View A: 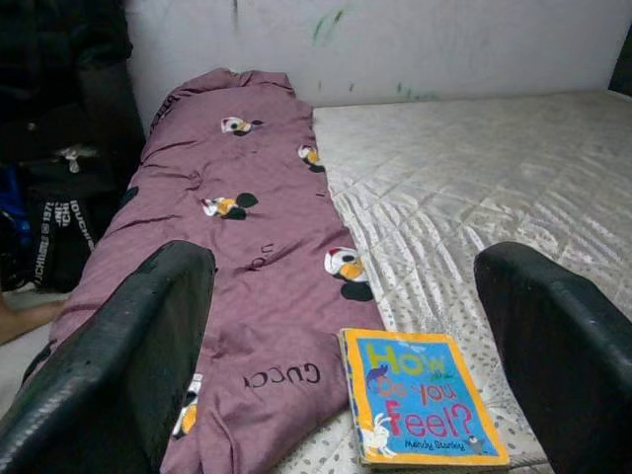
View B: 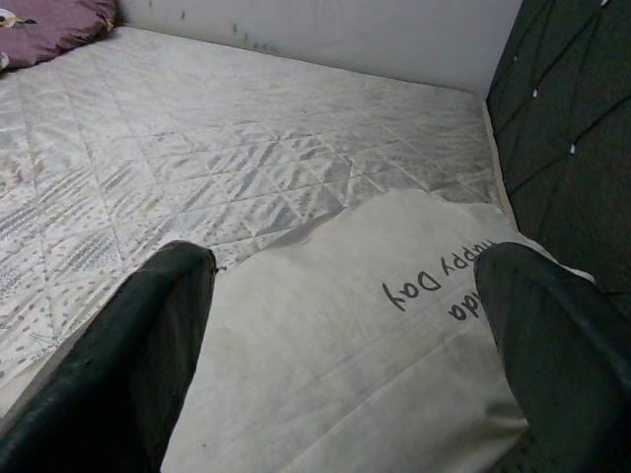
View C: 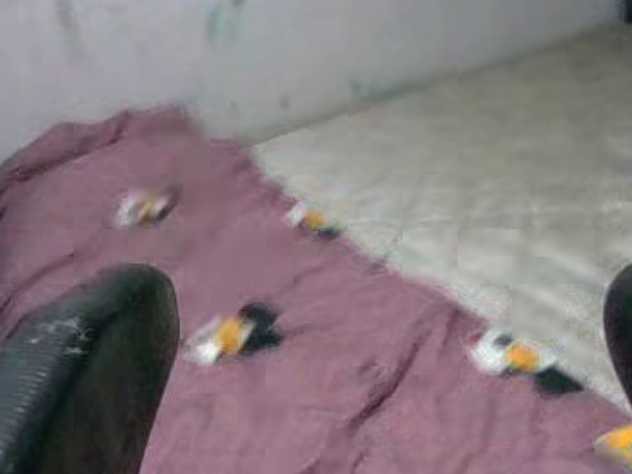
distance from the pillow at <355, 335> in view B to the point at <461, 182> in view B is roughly 585 millimetres
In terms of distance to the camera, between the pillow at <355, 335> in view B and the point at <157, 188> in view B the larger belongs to the point at <157, 188> in view B.
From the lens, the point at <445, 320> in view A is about 587 millimetres away.
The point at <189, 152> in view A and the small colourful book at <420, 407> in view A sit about 843 millimetres from each other.
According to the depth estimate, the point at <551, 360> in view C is 673 millimetres from the camera.
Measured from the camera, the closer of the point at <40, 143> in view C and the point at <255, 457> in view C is the point at <255, 457> in view C.
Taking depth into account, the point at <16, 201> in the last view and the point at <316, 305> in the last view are 626 millimetres apart.
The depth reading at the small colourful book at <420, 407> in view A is 451 millimetres.
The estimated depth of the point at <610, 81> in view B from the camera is 511 millimetres.
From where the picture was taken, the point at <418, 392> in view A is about 468 millimetres away.
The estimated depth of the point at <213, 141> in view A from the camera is 1099 millimetres.
